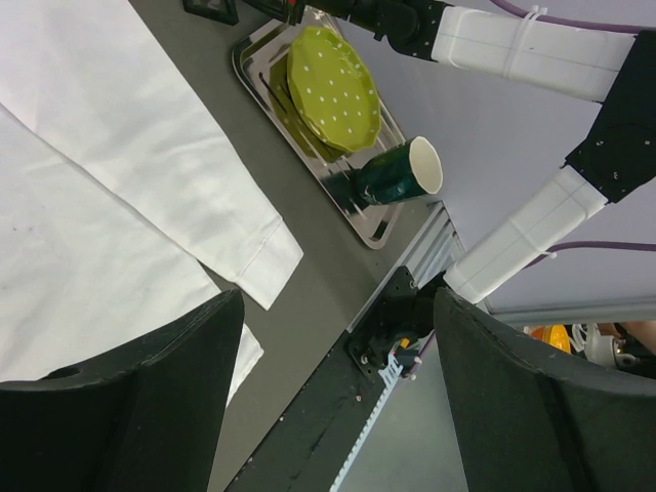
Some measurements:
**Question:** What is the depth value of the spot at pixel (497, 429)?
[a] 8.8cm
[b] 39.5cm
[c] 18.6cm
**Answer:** a

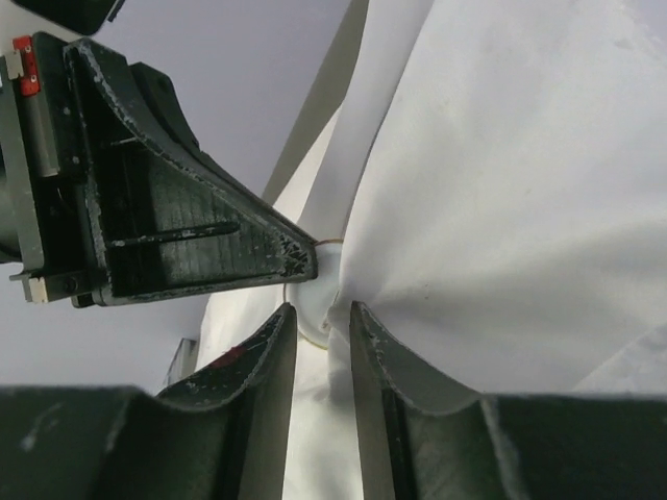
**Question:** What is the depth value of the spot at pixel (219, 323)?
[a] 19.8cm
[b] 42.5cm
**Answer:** b

